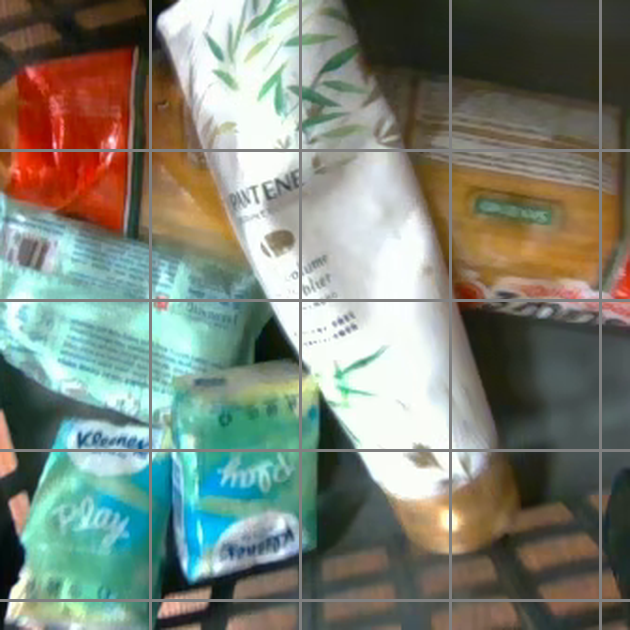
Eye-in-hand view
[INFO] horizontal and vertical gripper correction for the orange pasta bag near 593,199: right by 9.7 centimeters, up by 0.9 centimeters
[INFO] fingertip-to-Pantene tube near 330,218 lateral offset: right by 0.6 centimeters
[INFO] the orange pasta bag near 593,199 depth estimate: 21.0 centimeters
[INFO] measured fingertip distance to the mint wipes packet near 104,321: 15.9 centimeters
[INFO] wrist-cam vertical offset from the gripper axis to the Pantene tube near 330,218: up by 0.8 centimeters
